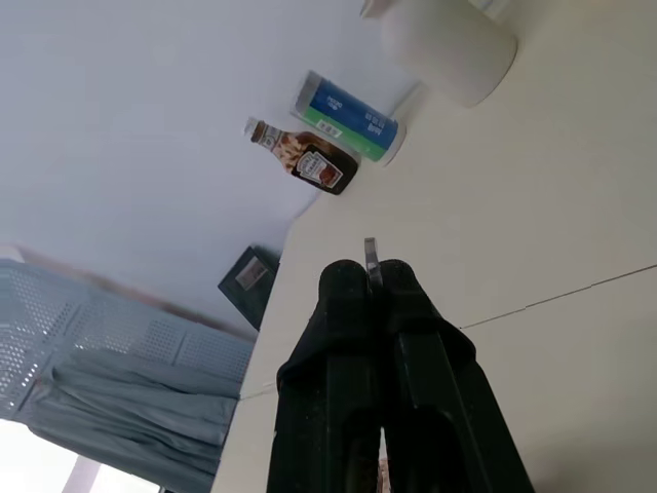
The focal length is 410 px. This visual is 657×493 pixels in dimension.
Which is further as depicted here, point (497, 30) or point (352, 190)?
point (352, 190)

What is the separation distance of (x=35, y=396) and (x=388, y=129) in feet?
4.42

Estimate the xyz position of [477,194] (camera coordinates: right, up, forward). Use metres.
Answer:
(0.130, 0.043, 0.340)

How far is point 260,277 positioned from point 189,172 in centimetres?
37.2

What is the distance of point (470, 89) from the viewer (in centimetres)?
38.9

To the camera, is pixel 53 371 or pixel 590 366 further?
pixel 53 371

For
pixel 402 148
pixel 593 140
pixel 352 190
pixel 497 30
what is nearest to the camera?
pixel 593 140

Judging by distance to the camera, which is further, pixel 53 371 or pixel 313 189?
pixel 53 371

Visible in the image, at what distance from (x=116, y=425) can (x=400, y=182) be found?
127.8cm

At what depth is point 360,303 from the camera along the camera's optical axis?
0.08 metres

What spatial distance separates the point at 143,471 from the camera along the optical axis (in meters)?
1.27

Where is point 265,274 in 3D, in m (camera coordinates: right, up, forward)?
(-0.153, -0.077, 1.083)

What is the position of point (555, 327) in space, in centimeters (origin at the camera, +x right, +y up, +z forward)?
(12.9, -4.5, 22.3)

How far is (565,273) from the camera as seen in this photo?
231 mm

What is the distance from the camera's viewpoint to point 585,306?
21.2 cm

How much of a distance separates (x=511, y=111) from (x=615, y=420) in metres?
0.26

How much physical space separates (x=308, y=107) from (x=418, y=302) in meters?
0.48

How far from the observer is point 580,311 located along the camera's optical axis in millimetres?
213

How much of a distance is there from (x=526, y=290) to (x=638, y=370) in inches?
3.16

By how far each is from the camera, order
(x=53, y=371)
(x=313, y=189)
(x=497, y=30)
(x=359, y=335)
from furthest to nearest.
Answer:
(x=53, y=371) > (x=313, y=189) > (x=497, y=30) > (x=359, y=335)

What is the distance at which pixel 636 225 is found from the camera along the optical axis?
0.675 ft

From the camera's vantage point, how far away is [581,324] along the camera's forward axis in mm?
210

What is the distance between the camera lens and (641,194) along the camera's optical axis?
210 mm
